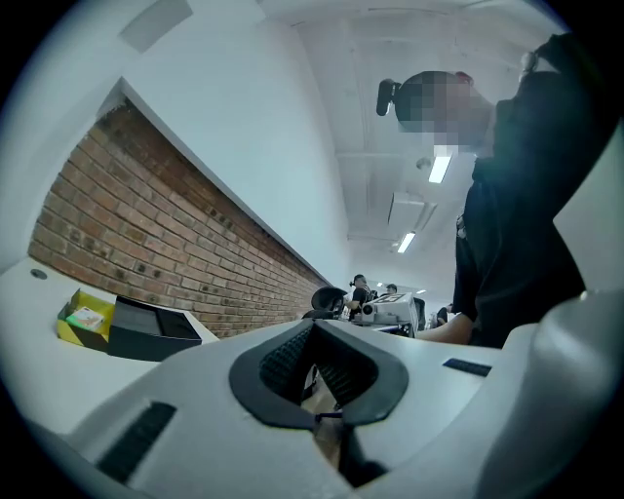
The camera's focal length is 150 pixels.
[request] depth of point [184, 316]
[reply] The depth is 0.41 m.
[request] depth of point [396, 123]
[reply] The depth is 1.42 m.
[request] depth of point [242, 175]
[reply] The depth is 0.73 m.
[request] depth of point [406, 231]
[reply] The depth is 2.89 m.
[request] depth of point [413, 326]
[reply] The depth is 0.20 m.
